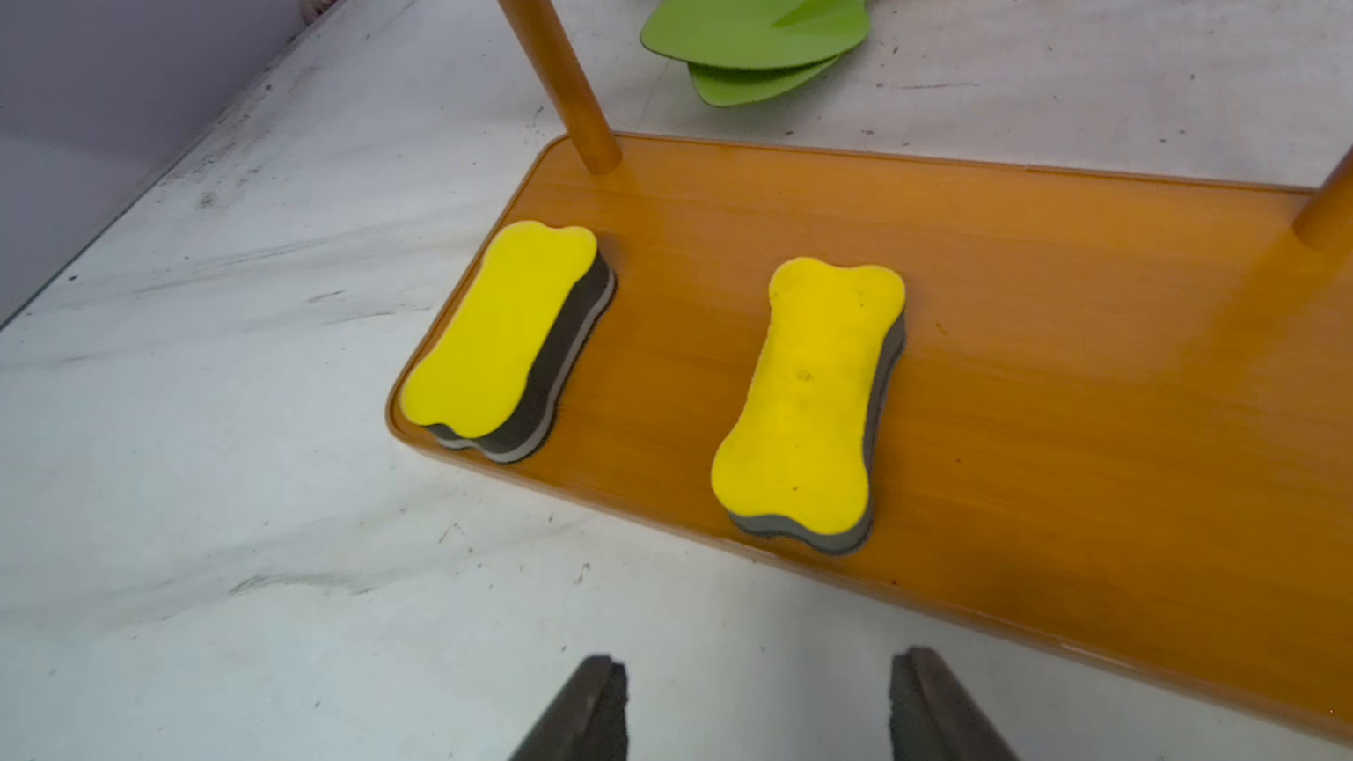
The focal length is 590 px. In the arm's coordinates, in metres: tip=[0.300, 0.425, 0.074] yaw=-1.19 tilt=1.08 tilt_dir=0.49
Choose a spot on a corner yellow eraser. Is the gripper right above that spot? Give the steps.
Corner yellow eraser: pixel (505, 338)
Going straight down, the gripper lands at: (801, 717)
Offset right in the picture ≈ -0.081 m
Offset up in the picture ≈ 0.090 m
Picture right, in the arm's axes = (cos(yaw), sin(yaw)) = (cos(-1.19), sin(-1.19)) = (0.372, -0.928)
Picture up, in the arm's axes = (-sin(yaw), cos(yaw)) = (0.928, 0.372)
Move = offset right * picture right + offset up * picture up = -0.081 * (0.372, -0.928) + 0.090 * (0.928, 0.372) = (0.053, 0.109) m
New position = tip + move = (0.300, 0.425) + (0.053, 0.109) = (0.353, 0.534) m
Length of the move = sqrt(0.053^2 + 0.109^2) = 0.121 m
Lined up (within 0.02 m)? 0.121 >= 0.02, so no
